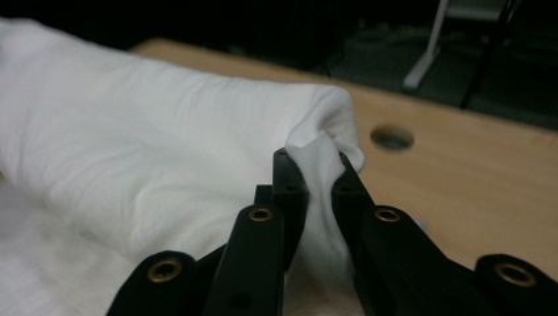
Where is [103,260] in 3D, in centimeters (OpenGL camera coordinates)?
(-15.5, -9.0, -25.1)

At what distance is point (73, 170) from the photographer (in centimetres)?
15.4

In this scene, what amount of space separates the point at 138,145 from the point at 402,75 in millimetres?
1679

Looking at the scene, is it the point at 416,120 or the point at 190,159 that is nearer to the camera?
the point at 190,159

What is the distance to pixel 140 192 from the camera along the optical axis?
0.132 metres

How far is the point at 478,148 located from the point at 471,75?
1506 mm

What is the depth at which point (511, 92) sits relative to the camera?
4.487ft

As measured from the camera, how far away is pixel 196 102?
157 mm

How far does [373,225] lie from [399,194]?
0.232 meters

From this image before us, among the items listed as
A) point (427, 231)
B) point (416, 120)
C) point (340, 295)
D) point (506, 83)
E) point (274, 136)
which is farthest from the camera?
point (506, 83)

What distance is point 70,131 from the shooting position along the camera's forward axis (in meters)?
0.170

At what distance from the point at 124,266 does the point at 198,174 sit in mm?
166

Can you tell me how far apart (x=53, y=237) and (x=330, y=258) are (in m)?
0.303

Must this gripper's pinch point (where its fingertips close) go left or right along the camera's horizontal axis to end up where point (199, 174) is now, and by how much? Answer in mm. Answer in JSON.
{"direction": "left", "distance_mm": 47}

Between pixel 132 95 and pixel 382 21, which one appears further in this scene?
pixel 382 21

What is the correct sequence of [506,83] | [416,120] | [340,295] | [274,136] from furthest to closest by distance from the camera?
1. [506,83]
2. [416,120]
3. [274,136]
4. [340,295]

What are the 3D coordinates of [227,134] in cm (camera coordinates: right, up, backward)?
(-2.5, 1.1, -14.1)

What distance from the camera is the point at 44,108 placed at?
0.599 feet

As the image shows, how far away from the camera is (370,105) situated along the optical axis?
0.385 metres

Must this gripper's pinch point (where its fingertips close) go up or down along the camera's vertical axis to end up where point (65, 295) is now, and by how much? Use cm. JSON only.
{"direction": "down", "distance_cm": 10.6}

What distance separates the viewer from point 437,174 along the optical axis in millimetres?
291

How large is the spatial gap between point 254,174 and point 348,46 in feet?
6.547

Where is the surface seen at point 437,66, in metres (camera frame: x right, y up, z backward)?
(0.904, 0.518, -1.616)

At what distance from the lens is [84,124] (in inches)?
6.72

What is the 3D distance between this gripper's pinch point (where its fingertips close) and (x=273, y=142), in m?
0.024

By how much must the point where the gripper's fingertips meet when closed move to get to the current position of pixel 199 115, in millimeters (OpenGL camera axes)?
(-51, 29, -40)

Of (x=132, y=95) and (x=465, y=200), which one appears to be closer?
(x=132, y=95)
